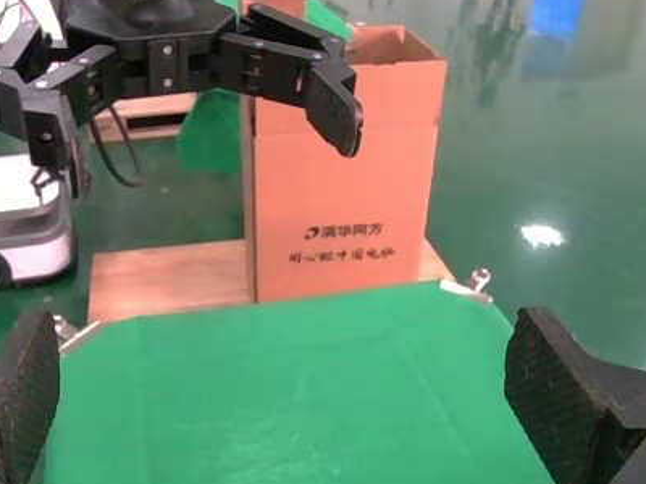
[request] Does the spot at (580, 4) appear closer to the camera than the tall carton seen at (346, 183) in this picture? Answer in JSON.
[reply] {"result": false}
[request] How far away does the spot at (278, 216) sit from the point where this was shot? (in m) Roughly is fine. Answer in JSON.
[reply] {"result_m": 1.51}
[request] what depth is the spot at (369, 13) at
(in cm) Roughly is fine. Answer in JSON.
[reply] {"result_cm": 418}
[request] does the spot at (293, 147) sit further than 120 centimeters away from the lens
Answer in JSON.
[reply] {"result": true}
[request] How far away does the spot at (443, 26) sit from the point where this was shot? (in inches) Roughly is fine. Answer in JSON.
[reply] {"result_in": 158}
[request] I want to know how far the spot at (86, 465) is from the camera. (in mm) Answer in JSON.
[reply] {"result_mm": 687}
